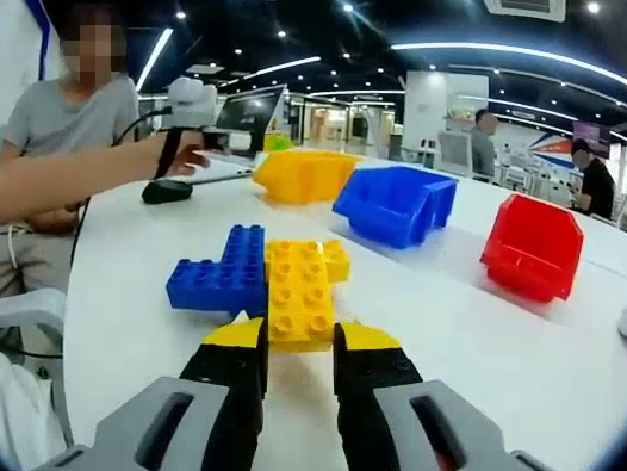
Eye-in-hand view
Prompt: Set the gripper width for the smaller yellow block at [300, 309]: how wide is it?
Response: 3.1 centimetres.

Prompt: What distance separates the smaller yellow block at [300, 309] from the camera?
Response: 11.3 centimetres.

